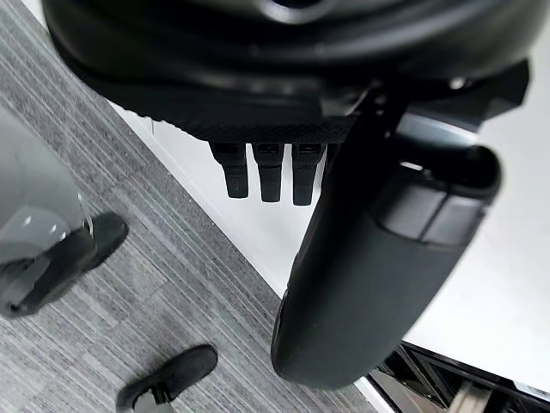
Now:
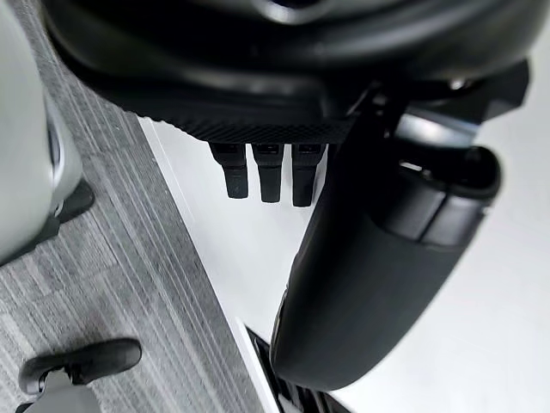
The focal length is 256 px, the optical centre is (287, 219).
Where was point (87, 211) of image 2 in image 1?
[125, 240]
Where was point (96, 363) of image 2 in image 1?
[179, 376]
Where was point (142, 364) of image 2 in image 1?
[221, 366]
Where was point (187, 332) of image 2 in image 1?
[253, 327]
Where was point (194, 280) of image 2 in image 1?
[244, 277]
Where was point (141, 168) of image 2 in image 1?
[159, 185]
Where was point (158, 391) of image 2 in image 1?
[244, 388]
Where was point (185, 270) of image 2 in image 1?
[232, 269]
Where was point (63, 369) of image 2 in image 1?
[150, 391]
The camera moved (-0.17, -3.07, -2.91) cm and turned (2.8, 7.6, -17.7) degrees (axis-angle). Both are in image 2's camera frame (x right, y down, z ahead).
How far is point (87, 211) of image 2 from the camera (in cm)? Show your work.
In image 1: (125, 240)
Lens distortion: small
Without the rotation = (125, 240) rotated by (-2.8, -7.6, 17.7) degrees = (73, 194)
Shift in y = 194 - 211 = -17 px
Pixels from centre = 194 - 219 = -25 px
Depth = (focal length * move down - pixels from centre * move ahead) / shift = (256 * (-3.07) - (-25) * (-2.91)) / (-17) = (-785.92 - 72.75) / (-17) = -858.67 / (-17) = 50.5 cm
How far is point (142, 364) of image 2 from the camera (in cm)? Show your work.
In image 1: (221, 366)
Lens distortion: small
Without the rotation = (221, 366) rotated by (-2.8, -7.6, 17.7) degrees = (133, 357)
Shift in x = 133 - 142 = -9 px, too small to triangulate
Depth by eye ~ 55.5 cm
